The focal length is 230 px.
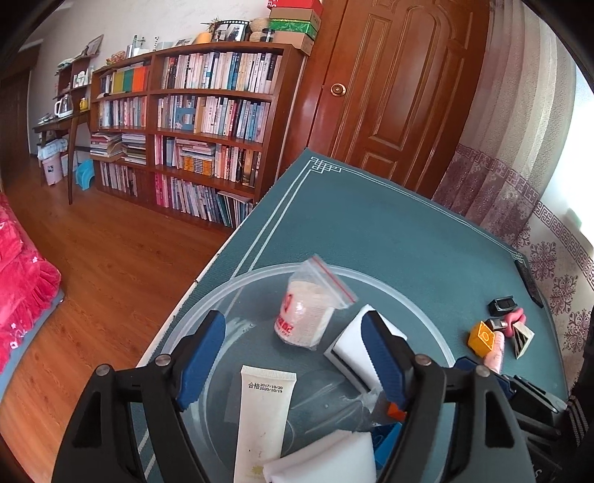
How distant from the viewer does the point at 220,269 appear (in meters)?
0.217

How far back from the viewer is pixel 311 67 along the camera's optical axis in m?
0.843

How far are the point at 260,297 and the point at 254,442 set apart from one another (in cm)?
10.8

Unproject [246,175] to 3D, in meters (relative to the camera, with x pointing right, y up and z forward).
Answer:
(-0.244, 0.415, 1.142)

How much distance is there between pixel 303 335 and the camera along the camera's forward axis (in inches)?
5.69

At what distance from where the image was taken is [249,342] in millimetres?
163

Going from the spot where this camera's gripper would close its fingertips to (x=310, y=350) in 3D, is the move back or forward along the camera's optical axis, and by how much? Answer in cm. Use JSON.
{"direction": "forward", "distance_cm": 3.9}

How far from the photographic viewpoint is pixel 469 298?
261 millimetres

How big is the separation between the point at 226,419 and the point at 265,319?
0.283 feet

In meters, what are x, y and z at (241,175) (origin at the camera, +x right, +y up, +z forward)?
(-0.277, 0.420, 1.149)

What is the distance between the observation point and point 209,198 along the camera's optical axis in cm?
126.7

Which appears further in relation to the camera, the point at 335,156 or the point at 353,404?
the point at 335,156

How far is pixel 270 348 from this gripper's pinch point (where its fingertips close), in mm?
54

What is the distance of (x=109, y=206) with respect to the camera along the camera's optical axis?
1305 millimetres

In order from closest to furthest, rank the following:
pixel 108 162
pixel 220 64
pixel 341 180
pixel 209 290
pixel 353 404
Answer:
1. pixel 353 404
2. pixel 209 290
3. pixel 341 180
4. pixel 220 64
5. pixel 108 162

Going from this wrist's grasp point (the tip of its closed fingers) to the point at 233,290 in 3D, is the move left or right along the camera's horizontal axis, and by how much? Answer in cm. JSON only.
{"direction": "left", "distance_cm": 4.3}

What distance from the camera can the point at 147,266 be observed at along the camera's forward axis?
3.388ft

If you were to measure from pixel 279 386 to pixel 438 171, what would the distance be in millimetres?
1266

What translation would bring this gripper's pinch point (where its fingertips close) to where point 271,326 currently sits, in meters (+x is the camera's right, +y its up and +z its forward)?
(-0.017, -0.024, 0.048)

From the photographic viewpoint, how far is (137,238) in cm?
115.6

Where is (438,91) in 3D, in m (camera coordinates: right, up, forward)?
(0.714, 0.799, 0.730)

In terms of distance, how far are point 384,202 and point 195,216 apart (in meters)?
1.271

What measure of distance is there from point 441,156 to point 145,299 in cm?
163.4

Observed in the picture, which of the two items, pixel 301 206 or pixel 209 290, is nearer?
pixel 209 290

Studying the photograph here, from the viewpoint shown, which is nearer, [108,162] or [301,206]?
[301,206]

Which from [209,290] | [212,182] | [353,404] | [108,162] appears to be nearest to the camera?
[353,404]

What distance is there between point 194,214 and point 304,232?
128.3cm
